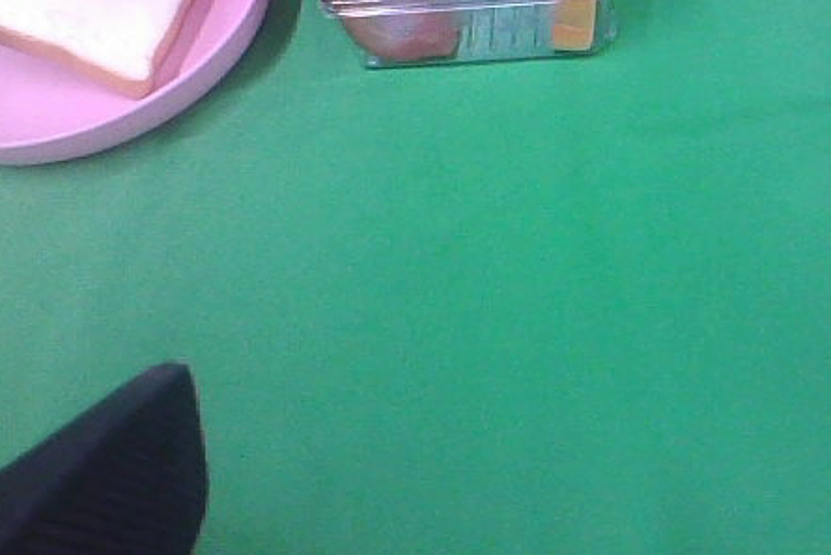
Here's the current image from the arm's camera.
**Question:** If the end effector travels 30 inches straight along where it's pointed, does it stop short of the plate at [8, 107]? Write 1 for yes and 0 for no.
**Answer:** 0

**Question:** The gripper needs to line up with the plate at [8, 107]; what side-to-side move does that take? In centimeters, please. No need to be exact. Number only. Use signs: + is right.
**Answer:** -24

